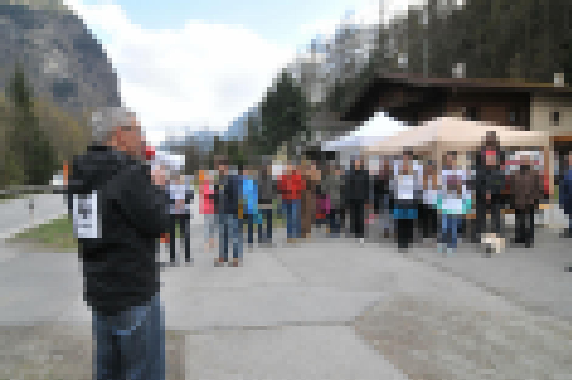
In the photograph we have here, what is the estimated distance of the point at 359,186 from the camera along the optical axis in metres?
11.2

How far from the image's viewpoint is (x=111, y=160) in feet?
7.96

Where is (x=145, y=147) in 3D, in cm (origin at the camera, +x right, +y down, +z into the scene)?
(-80, -24, 263)

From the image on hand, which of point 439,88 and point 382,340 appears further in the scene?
point 439,88

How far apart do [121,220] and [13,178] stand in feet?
138

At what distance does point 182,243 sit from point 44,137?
44.8m

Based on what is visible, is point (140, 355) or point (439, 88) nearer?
point (140, 355)

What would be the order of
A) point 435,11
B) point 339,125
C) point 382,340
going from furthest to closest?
point 435,11 > point 339,125 > point 382,340

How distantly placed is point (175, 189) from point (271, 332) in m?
4.16

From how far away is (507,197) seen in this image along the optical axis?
31.3 feet

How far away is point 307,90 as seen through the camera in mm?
52438

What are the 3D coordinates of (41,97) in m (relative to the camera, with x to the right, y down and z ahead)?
(-35.50, -13.51, 66.94)

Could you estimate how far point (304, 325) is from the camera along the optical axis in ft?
16.8

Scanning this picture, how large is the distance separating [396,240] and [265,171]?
12.5 feet

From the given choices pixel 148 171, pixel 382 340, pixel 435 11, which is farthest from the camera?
pixel 435 11

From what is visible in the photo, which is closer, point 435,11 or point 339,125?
point 339,125

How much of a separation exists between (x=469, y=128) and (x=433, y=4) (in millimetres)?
42843

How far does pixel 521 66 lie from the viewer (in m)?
39.1

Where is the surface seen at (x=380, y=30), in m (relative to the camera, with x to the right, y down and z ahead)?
(10.18, -17.19, 49.72)

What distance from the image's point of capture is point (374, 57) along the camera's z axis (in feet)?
166

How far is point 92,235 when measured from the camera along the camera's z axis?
2.45 meters

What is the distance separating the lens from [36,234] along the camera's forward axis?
12.0 m

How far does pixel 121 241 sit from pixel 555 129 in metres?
30.3
